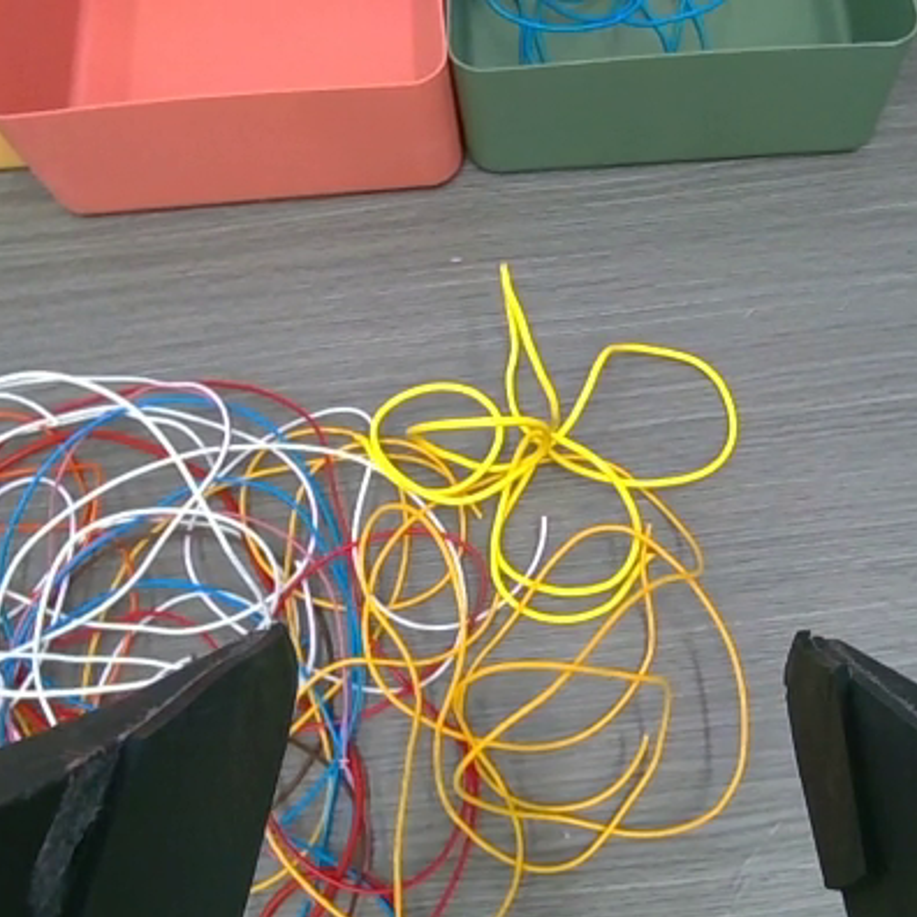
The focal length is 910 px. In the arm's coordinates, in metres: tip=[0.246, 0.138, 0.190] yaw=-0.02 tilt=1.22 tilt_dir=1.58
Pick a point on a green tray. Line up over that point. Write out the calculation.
Green tray: pixel (795, 75)
Where the gripper would land: (583, 778)
Offset right in the image ≈ 0.085 m
Offset up in the image ≈ 0.261 m
Image right, in the arm's axes = (cos(yaw), sin(yaw)) = (cos(-0.02), sin(-0.02)) = (1.000, -0.020)
Image up, in the arm's axes = (-sin(yaw), cos(yaw)) = (0.020, 1.000)
Move = offset right × image right + offset up × image up = 0.085 × (1.000, -0.020) + 0.261 × (0.020, 1.000) = (0.090, 0.259) m
Goal = tip + move = (0.246, 0.138) + (0.090, 0.259) = (0.336, 0.397) m
Distance to move = √(0.090² + 0.259²) = 0.274 m
Lined up before the move (within 0.02 m)? 0.274 ≥ 0.02, so no
